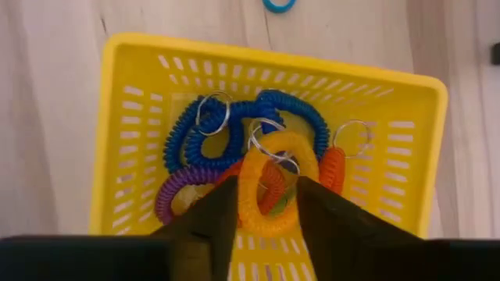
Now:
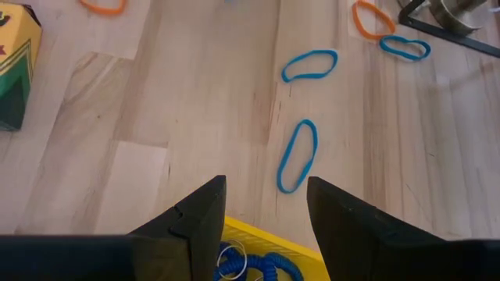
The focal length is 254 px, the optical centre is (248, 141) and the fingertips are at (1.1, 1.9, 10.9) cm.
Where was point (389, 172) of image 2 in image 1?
out of view
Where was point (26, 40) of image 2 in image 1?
out of view
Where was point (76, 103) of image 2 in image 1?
out of view
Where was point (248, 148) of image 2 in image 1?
out of view
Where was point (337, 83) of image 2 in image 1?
out of view
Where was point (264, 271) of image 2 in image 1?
[261, 114]
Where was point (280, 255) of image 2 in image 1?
[280, 93]
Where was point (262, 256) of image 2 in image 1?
[254, 99]
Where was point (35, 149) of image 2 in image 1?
out of view
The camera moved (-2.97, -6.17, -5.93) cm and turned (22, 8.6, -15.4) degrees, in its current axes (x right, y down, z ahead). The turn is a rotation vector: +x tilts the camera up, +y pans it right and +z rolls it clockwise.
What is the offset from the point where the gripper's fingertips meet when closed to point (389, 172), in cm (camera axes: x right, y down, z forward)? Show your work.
In image 1: out of view, so can't triangulate
Estimated depth ≈ 28.1 cm
Right of the camera ≈ 15.8 cm
Down from the camera ≈ 3.4 cm
From the fingertips = (right, down, depth) - fingertips = (15.8, 3.4, 28.1) - (1.1, 1.9, 10.9) = (14.7, 1.5, 17.2) cm
Between the fingers? no
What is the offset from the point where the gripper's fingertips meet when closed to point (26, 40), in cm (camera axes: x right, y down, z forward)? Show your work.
In image 1: out of view, so can't triangulate
Estimated depth ≈ 20.4 cm
Right of the camera ≈ -18.1 cm
Down from the camera ≈ -8.2 cm
From the fingertips = (right, down, depth) - fingertips = (-18.1, -8.2, 20.4) - (1.1, 1.9, 10.9) = (-19.2, -10.1, 9.5) cm
Between the fingers? no
